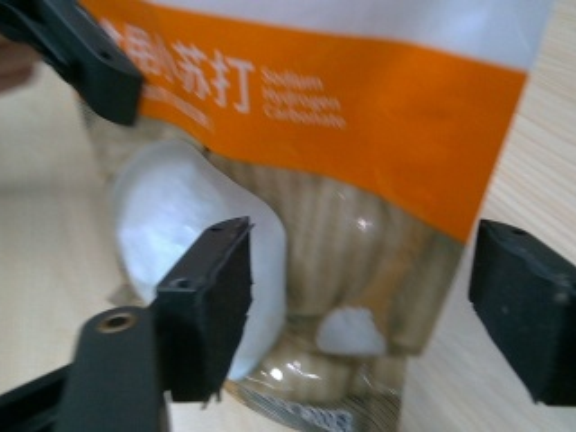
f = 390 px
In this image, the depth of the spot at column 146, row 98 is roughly 14.5 centimetres.
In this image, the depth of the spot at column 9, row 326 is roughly 22.3 centimetres.
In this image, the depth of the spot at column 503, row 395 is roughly 14.4 centimetres.
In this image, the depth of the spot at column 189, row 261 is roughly 8.1 centimetres.
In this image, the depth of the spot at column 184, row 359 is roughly 7.1 centimetres.
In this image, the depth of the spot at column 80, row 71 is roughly 13.8 centimetres.
